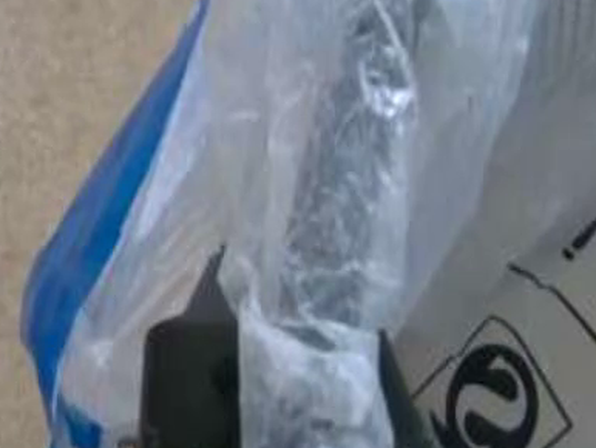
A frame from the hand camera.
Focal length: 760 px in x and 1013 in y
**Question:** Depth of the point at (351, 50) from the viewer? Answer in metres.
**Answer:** around 0.116 m

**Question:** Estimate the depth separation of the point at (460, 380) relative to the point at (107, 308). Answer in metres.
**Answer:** around 0.115 m

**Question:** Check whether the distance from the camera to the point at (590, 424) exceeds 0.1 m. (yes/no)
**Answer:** yes

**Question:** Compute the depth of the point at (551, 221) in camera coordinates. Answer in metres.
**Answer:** around 0.250 m

